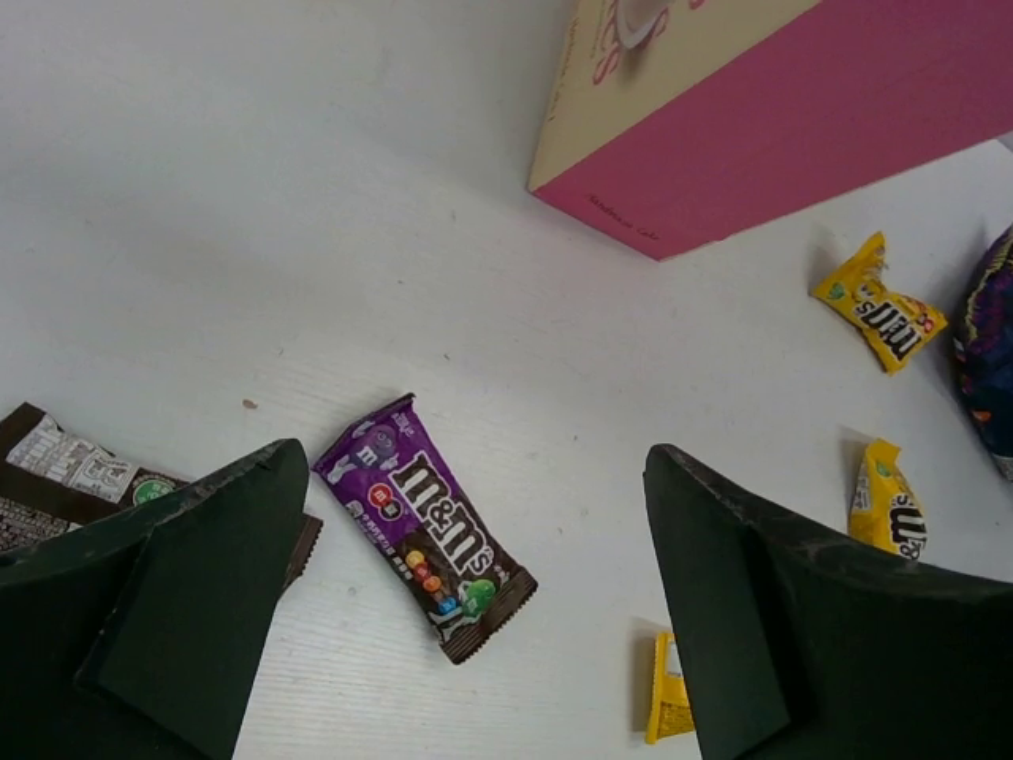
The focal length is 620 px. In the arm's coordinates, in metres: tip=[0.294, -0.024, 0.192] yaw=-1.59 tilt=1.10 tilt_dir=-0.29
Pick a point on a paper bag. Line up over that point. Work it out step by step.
Paper bag: pixel (744, 143)
Where the gripper would land: (322, 466)
Offset right in the picture ≈ 0.166 m
Offset up in the picture ≈ 0.152 m
Picture right, in the arm's axes = (cos(yaw), sin(yaw)) = (cos(-1.59), sin(-1.59)) = (-0.019, -1.000)
Picture up, in the arm's axes = (-sin(yaw), cos(yaw)) = (1.000, -0.019)
Move = offset right * picture right + offset up * picture up = 0.166 * (-0.019, -1.000) + 0.152 * (1.000, -0.019) = (0.149, -0.169) m
Target = tip + move = (0.294, -0.024) + (0.149, -0.169) = (0.443, -0.193) m
Length of the move = sqrt(0.149^2 + (-0.169)^2) = 0.225 m
Lined up before moving (within 0.02 m)? 0.225 >= 0.02, so no
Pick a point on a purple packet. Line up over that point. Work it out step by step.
Purple packet: pixel (424, 531)
Where the gripper would land: (322, 466)
Offset right in the picture ≈ 0.051 m
Offset up in the picture ≈ -0.032 m
Picture right, in the arm's axes = (cos(yaw), sin(yaw)) = (cos(-1.59), sin(-1.59)) = (-0.019, -1.000)
Picture up, in the arm's axes = (-sin(yaw), cos(yaw)) = (1.000, -0.019)
Move = offset right * picture right + offset up * picture up = 0.051 * (-0.019, -1.000) + (-0.032) * (1.000, -0.019) = (-0.033, -0.050) m
Target = tip + move = (0.294, -0.024) + (-0.033, -0.050) = (0.261, -0.074) m
Length of the move = sqrt((-0.033)^2 + (-0.050)^2) = 0.060 m
Lined up before moving (within 0.02 m)? 0.060 >= 0.02, so no
